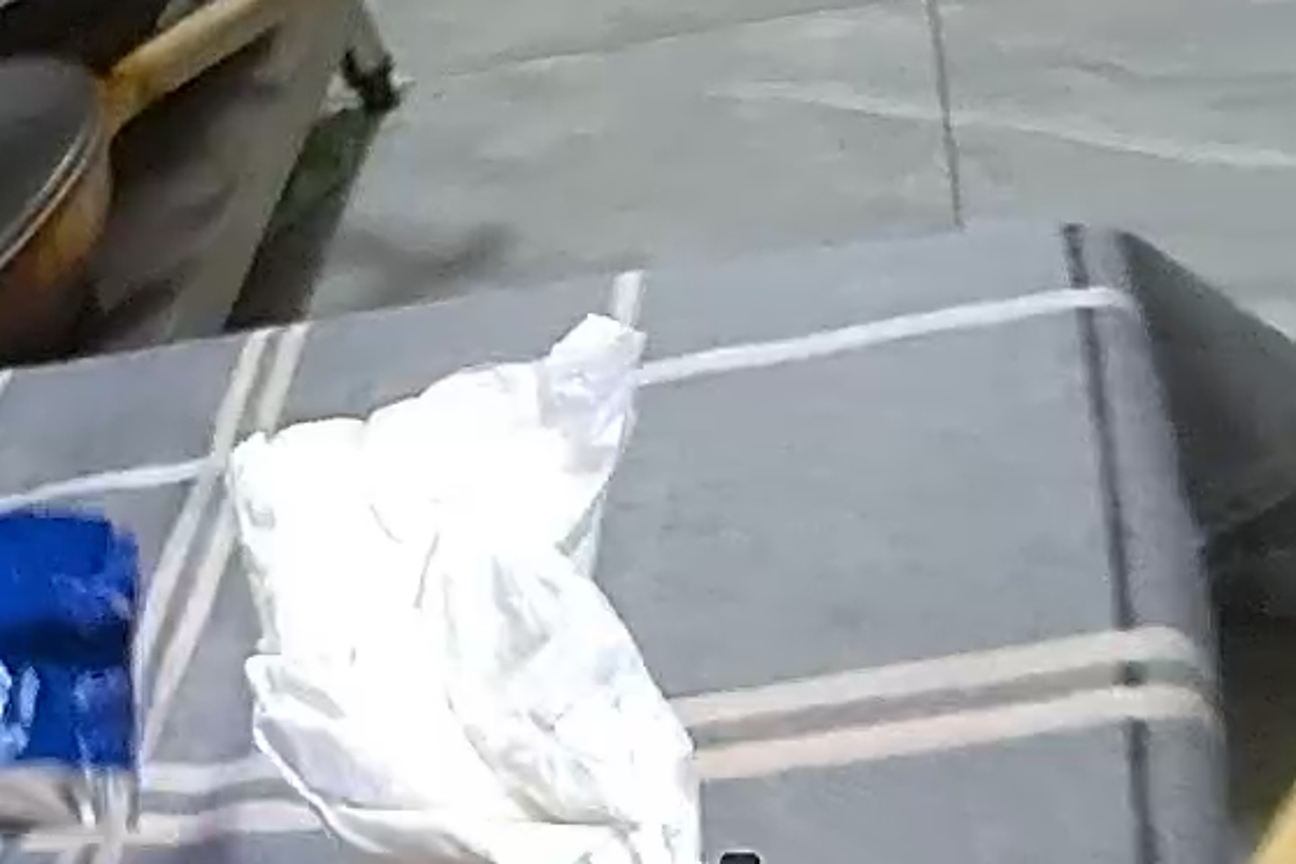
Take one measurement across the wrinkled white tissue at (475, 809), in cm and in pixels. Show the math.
Actual span ≈ 3.7 cm
Endpoints: (329, 828), (695, 782)
Span in pixels = sqrt((695 - 329)^2 + (828 - 782)^2) = 369 px
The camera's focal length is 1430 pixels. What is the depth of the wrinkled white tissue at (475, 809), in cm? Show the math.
Distance from the camera = focal length * actual span / span in pixels = 1430 * 3.7 / 369 = 14.3 cm
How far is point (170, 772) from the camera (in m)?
0.362
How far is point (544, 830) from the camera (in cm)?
13.1
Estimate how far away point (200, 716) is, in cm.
37.2
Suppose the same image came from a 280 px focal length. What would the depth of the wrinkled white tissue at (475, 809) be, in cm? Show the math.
Distance from the camera = focal length * actual span / span in pixels = 280 * 3.7 / 369 = 2.8 cm
